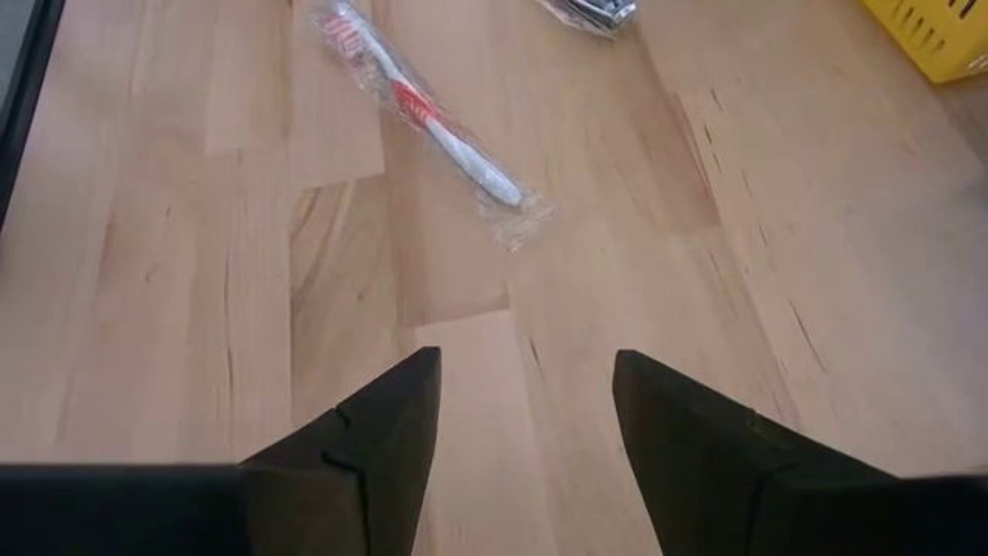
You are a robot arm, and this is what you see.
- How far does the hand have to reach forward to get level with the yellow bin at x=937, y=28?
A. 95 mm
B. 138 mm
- B
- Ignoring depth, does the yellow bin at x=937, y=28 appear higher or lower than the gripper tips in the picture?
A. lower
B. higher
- B
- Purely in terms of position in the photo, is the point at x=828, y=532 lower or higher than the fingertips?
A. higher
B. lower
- B
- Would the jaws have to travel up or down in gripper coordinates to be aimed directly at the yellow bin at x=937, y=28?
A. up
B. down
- A
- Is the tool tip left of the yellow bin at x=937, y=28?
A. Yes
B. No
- A
